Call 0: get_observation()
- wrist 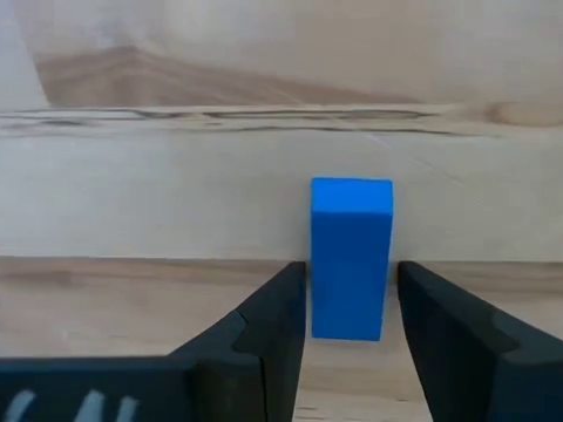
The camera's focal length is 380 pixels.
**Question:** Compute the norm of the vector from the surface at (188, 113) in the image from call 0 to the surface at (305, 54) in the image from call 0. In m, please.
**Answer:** approximately 0.031 m

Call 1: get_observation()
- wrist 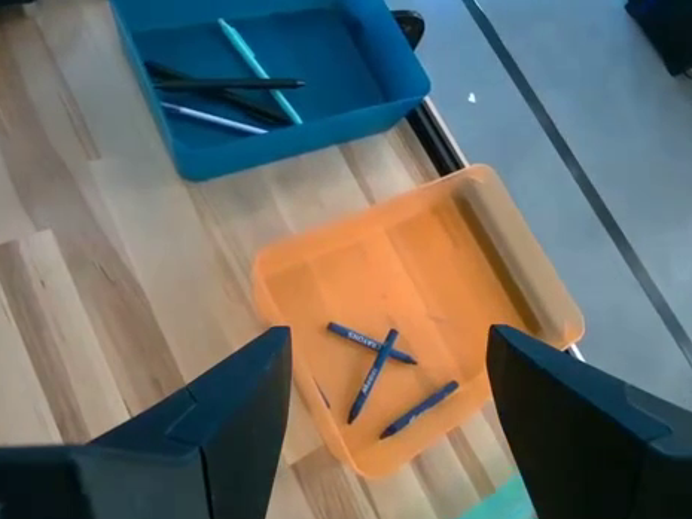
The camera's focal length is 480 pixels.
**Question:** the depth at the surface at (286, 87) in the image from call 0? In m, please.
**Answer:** approximately 0.087 m

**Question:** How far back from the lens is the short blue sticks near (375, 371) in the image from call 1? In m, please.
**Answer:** approximately 0.415 m

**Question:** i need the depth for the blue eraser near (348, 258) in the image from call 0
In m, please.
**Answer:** approximately 0.097 m

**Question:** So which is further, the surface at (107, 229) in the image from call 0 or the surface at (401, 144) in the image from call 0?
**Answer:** the surface at (107, 229) in the image from call 0

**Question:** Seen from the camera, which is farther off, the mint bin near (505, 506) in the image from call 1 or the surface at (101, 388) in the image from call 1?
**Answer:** the mint bin near (505, 506) in the image from call 1

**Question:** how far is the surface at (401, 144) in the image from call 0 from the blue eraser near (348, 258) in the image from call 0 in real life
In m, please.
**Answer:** approximately 0.032 m

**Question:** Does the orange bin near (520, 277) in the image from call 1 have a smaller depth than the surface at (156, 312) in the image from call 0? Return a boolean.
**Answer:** false

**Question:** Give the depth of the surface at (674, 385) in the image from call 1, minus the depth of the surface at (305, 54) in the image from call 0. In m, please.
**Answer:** 1.601 m

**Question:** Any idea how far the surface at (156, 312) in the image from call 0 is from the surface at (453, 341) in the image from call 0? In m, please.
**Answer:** approximately 0.093 m

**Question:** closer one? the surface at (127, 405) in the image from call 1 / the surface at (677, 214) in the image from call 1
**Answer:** the surface at (127, 405) in the image from call 1

